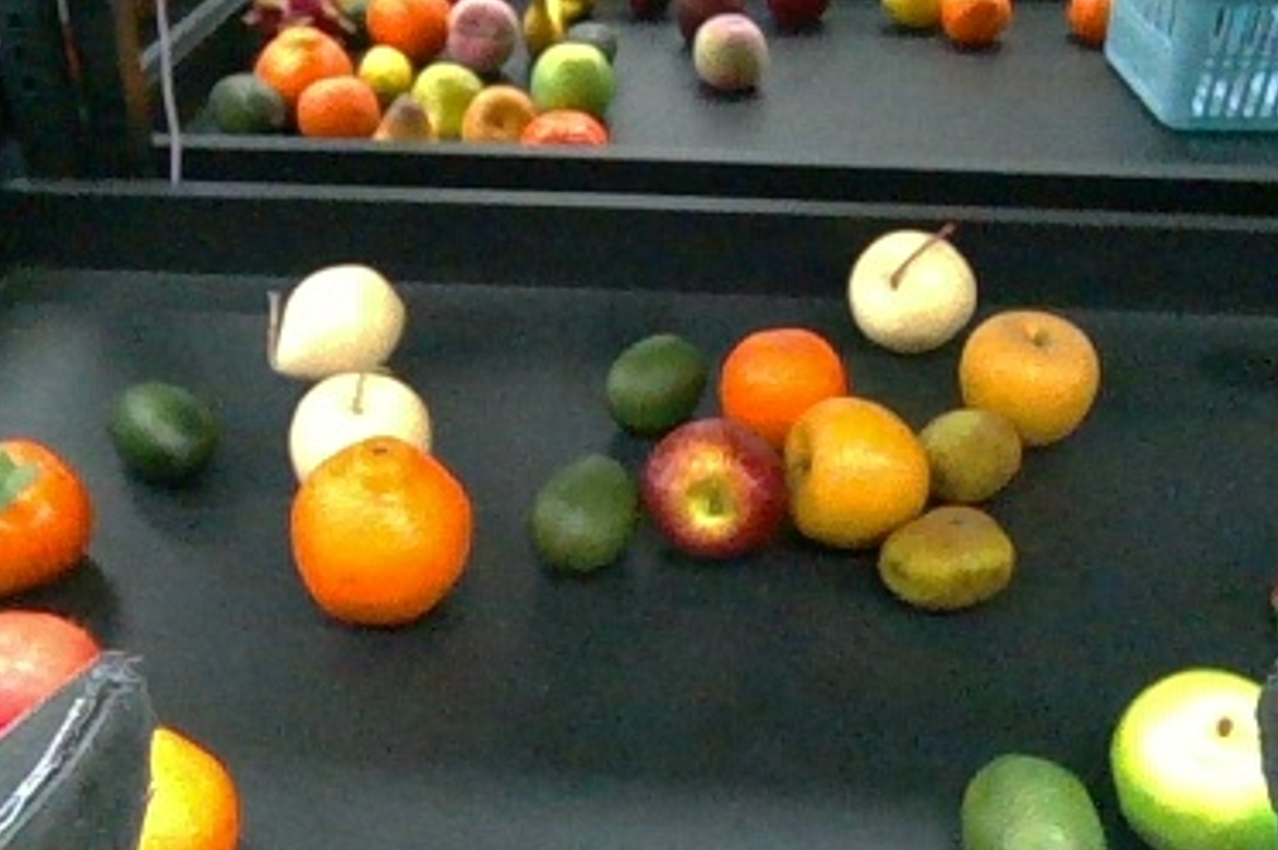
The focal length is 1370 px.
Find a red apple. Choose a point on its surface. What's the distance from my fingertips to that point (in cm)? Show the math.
Where the fingertips would meet: at (690, 707), depth ≈ 10.0 cm
Red apple: at (714, 484), depth ≈ 76.6 cm
Ahead = object depth - fingertip depth = 76.6 - 10.0 = 66.6 cm
Right of the fingertips ≈ 6.6 cm
Down from the fingertips ≈ 2.5 cm
Distance = √(ahead² + right² + down²) = √(66.6² + 6.6² + 2.5²) = 67.0 cm
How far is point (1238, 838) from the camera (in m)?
0.58
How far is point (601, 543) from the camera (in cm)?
76.8
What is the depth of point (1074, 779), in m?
0.60
